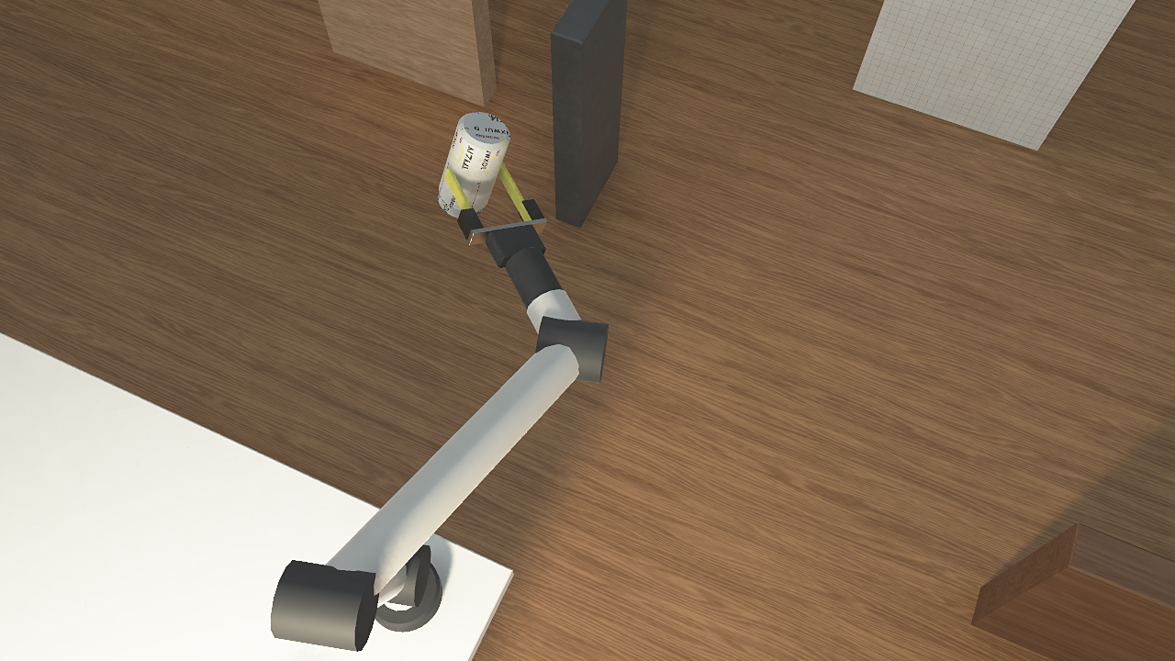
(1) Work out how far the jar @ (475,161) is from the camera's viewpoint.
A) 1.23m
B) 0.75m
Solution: A
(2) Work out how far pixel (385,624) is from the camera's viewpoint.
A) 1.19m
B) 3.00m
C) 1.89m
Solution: A
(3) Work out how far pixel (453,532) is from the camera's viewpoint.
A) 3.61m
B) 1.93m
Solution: B
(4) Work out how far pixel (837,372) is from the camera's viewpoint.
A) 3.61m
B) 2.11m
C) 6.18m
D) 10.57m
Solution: B
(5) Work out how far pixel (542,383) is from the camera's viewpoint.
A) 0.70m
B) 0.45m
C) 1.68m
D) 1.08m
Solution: D
